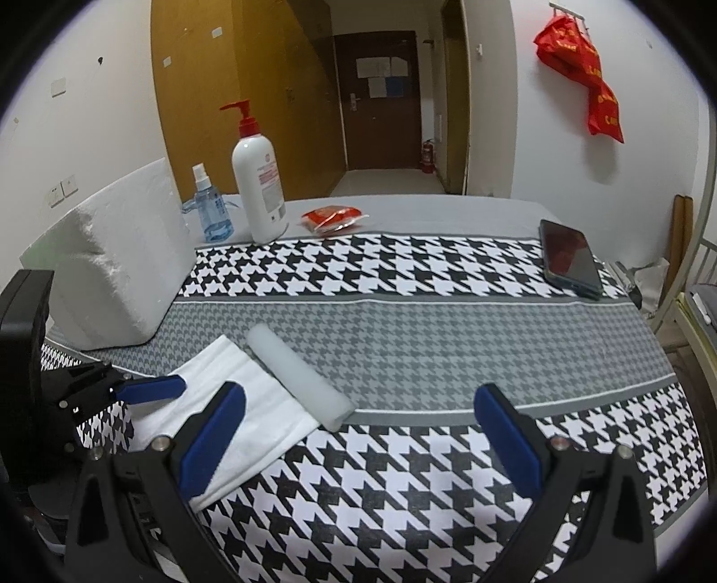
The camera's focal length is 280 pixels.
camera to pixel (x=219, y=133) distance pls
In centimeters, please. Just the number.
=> 110.0
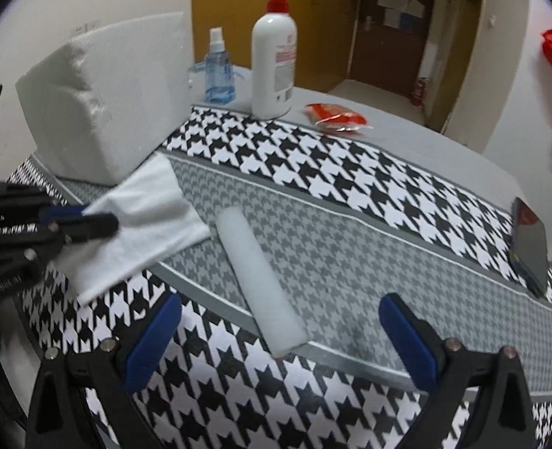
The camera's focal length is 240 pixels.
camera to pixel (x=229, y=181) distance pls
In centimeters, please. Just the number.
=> 21.3
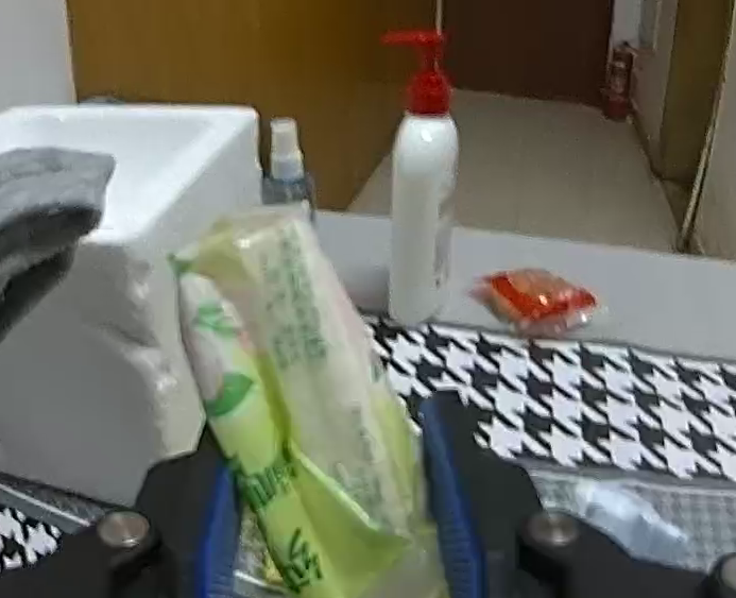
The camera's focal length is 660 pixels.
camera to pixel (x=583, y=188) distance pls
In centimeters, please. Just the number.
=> 259.1
